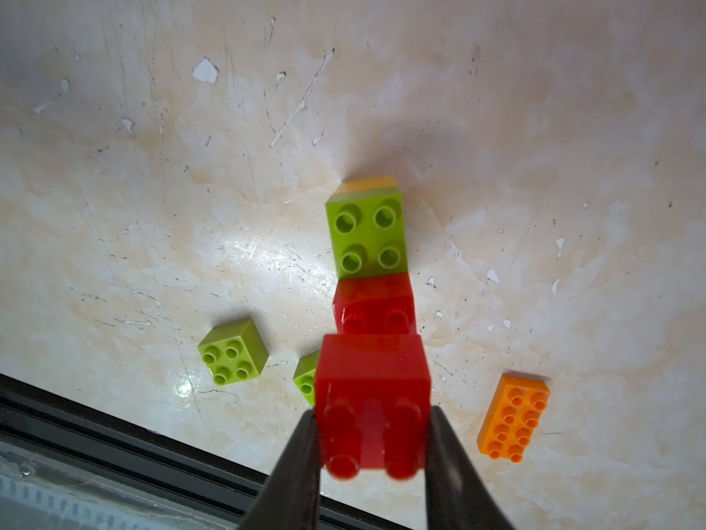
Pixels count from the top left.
how far past the spot at (x=571, y=97) is the spot at (x=76, y=205), depth-wise Answer: The spot at (x=76, y=205) is 47 millimetres farther back.
What's the camera's distance to the top red brick at (x=371, y=367)? Answer: It's roughly 84 millimetres from the lens.
Which is farther from the spot the photo was taken from, the spot at (x=177, y=110) or the spot at (x=488, y=308)? Answer: The spot at (x=488, y=308) is further away.
